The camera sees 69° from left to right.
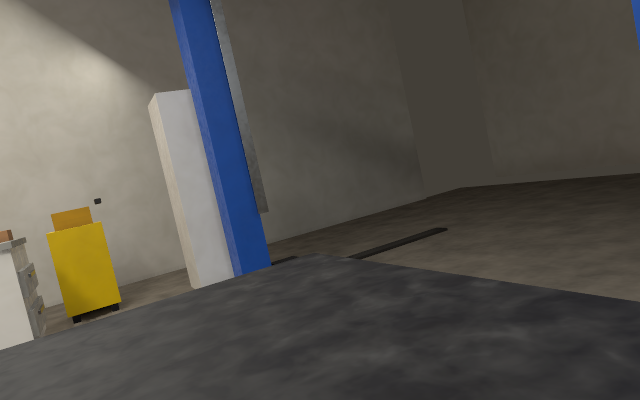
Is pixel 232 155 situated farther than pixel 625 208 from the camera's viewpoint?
No

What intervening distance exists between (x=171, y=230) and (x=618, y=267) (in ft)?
17.843

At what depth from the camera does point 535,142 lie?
8.699m

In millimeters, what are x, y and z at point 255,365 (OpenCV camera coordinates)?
(-52, 133, 376)

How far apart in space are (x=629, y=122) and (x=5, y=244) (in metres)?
8.125

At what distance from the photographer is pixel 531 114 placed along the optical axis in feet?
28.347

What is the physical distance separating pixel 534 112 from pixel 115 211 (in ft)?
23.904

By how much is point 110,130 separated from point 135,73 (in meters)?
0.876

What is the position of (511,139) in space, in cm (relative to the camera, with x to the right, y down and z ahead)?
(375.0, -118.5, 915.2)

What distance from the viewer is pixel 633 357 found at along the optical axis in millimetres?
267

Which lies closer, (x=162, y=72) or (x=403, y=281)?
(x=403, y=281)

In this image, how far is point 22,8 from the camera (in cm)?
590.6

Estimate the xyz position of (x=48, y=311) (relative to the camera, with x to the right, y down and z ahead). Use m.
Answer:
(-3.264, 1.341, 5.619)

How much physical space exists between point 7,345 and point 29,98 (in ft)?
12.337

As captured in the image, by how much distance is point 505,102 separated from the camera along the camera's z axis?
9.082 metres

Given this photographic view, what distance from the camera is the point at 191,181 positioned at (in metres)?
4.235

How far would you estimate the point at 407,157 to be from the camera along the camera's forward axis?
8520 mm

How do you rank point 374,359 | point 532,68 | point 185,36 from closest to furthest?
point 374,359 → point 185,36 → point 532,68

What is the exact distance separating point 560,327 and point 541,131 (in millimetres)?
9182

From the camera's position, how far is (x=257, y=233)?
418.9 cm

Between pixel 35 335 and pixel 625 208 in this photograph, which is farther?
pixel 625 208

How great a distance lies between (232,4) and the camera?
7.140m

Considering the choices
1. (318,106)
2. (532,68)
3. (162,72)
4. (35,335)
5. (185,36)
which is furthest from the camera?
(532,68)
